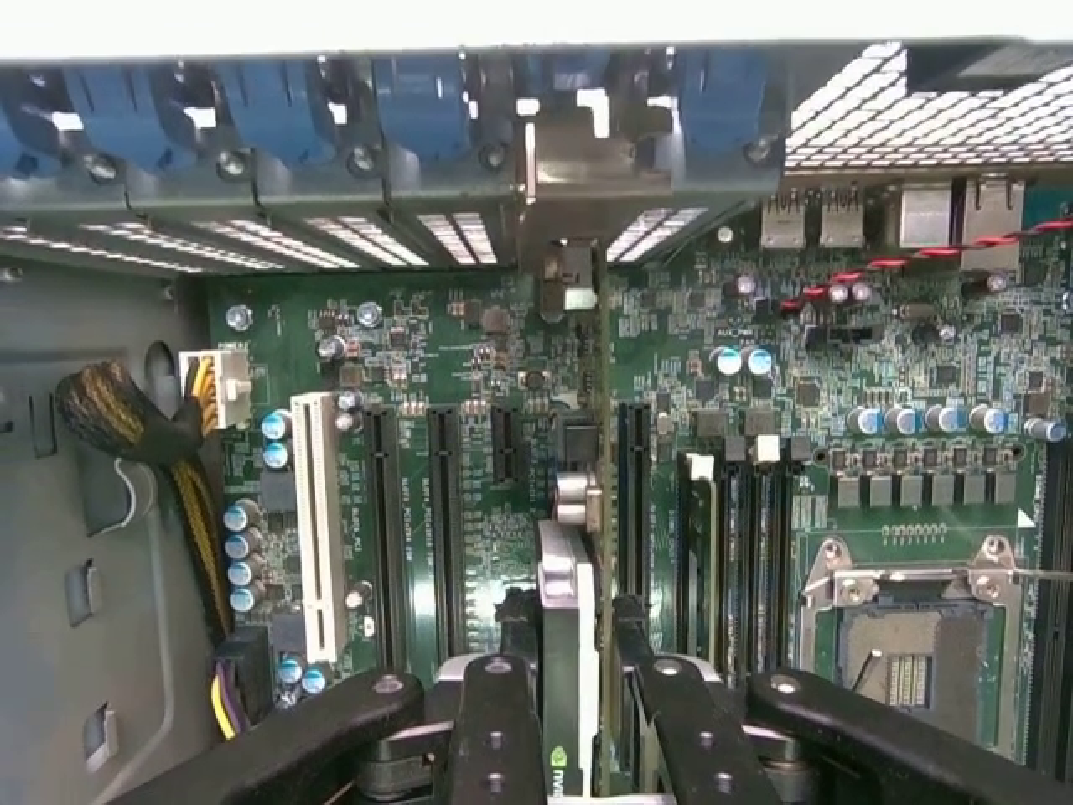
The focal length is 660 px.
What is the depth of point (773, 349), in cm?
21.4
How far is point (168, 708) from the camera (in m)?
0.196
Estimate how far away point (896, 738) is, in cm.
8.6
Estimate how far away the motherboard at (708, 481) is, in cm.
22.1
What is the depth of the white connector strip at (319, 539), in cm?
21.3
